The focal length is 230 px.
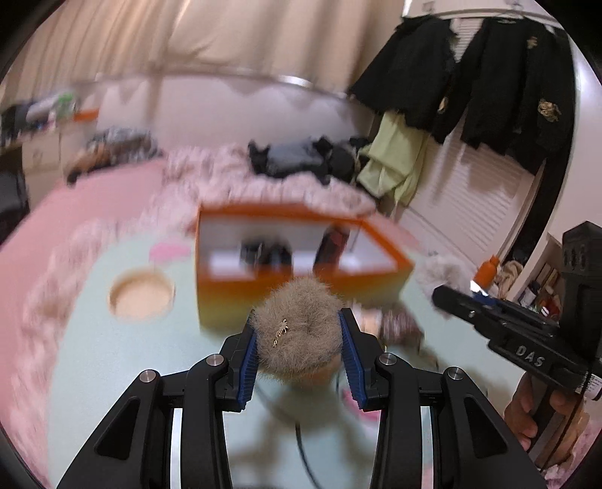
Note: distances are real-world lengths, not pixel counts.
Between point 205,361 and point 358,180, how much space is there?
1187 mm

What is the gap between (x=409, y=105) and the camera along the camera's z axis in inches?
29.09

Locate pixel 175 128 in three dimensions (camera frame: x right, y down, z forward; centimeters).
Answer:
(-67.3, -67.9, 97.6)

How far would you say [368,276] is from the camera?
0.20m

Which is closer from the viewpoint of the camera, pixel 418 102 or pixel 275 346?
pixel 275 346

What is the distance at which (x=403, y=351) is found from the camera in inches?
8.08

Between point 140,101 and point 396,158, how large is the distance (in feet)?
4.47

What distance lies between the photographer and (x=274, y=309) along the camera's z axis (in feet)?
0.33

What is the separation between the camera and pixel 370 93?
3.139 feet

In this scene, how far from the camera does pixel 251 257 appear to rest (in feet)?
0.78

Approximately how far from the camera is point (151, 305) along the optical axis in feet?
0.59

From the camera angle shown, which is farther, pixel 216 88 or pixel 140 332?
pixel 216 88

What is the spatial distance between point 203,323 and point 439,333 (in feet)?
0.91

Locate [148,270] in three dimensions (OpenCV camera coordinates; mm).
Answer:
(-163, 17, 208)

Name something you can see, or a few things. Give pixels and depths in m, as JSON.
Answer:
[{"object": "open orange cardboard box", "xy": [241, 292], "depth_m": 0.162}, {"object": "beige scrunchie", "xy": [297, 331], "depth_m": 0.097}]

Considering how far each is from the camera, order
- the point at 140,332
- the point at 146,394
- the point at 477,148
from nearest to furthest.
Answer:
the point at 146,394 < the point at 140,332 < the point at 477,148

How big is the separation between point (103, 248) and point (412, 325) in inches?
14.69

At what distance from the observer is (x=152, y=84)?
78.0 centimetres
